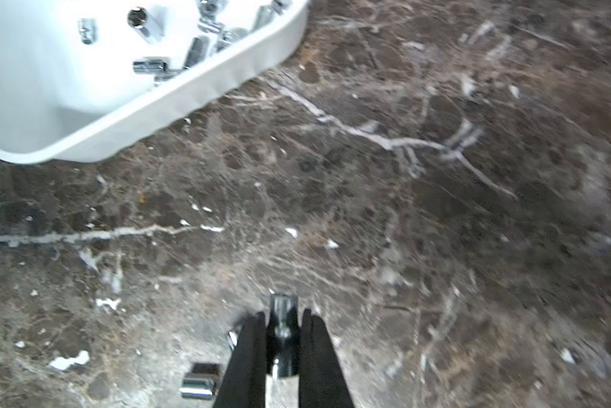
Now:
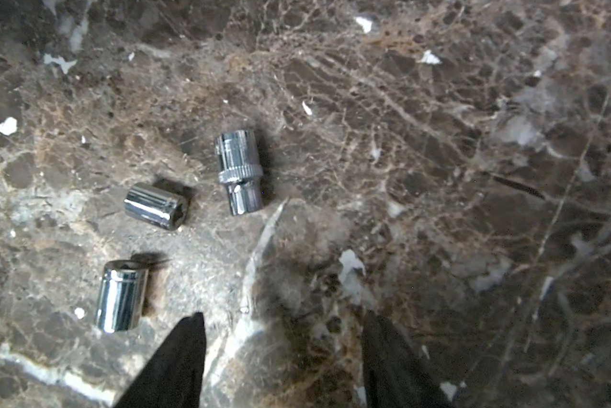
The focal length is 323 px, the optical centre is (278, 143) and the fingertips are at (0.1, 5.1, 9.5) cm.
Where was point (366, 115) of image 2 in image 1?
[307, 287]
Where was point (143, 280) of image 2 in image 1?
out of view
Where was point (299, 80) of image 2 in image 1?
[264, 275]
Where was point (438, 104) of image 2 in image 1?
[343, 271]
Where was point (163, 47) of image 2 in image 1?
[176, 275]
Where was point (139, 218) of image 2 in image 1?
[190, 396]
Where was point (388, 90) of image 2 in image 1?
[314, 269]
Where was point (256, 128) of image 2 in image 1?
[247, 313]
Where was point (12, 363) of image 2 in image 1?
out of view
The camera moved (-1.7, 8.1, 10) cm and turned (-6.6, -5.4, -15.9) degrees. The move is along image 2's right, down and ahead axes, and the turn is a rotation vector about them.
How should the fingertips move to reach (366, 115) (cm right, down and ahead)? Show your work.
Same point in image 1: (307, 287)
Lens distortion: small, but non-square pixels can throw off triangulation
Estimated depth ≈ 12.8 cm
Right of the camera = (x − centre x) × depth ÷ focal length = (366 − 278) × 12.8 ÷ 323 = 3.5 cm
Down from the camera = (y − centre y) × depth ÷ focal length = (115 − 143) × 12.8 ÷ 323 = -1.1 cm
From the fingertips = (right, down, depth) − fingertips = (3.5, -1.1, 12.8) − (0.1, 5.1, 9.5) = (3.4, -6.2, 3.3) cm
Would closing now pinch that exact spot? no
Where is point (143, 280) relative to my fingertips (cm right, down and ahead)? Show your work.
Same point in image 1: out of view, so can't triangulate
Estimated depth ≈ 12.5 cm
Right of the camera ≈ -5.2 cm
Down from the camera ≈ 4.9 cm
From the fingertips = (right, down, depth) − fingertips = (-5.2, 4.9, 12.5) − (0.1, 5.1, 9.5) = (-5.3, -0.2, 3.0) cm
Would closing now pinch that exact spot? no
